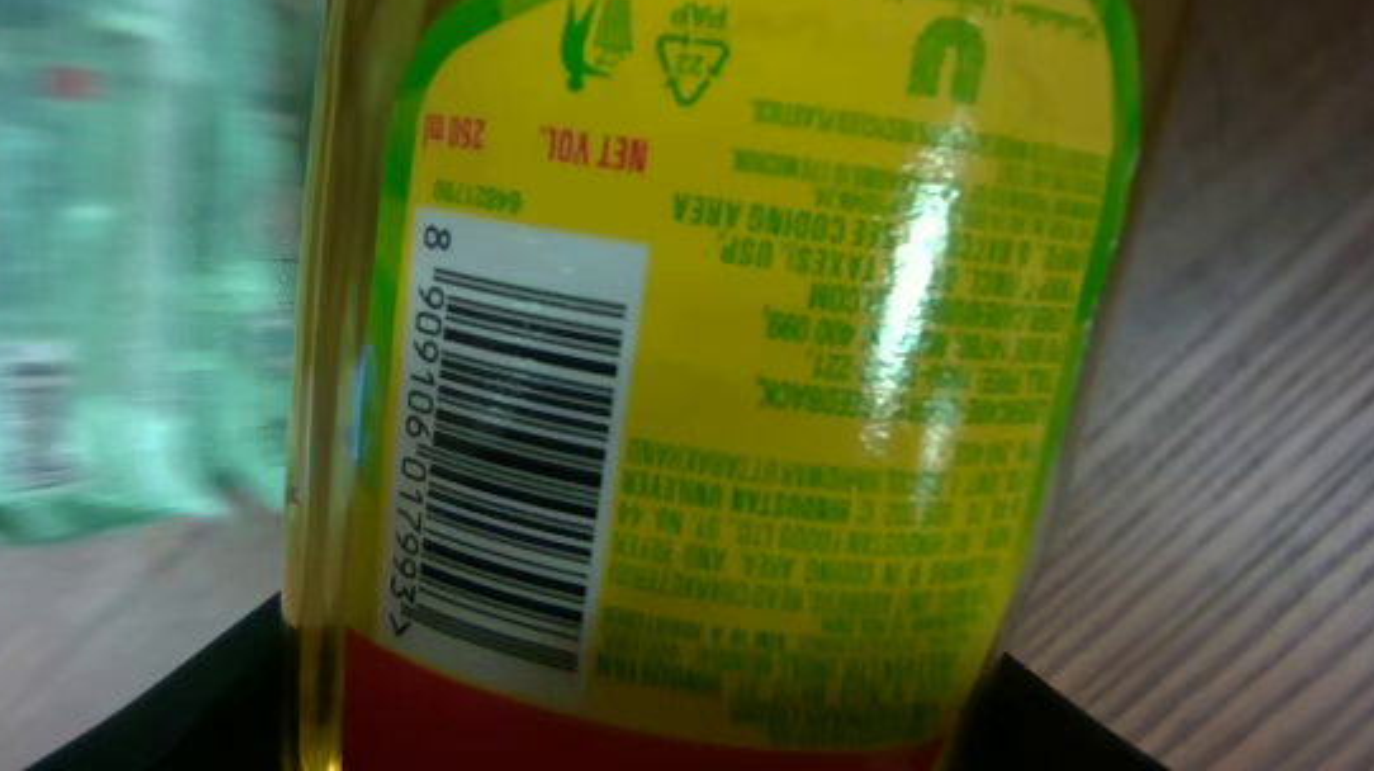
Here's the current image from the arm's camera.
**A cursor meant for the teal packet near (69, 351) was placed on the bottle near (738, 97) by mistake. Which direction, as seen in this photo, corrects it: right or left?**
left

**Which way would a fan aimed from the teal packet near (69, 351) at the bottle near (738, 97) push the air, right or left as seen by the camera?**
right

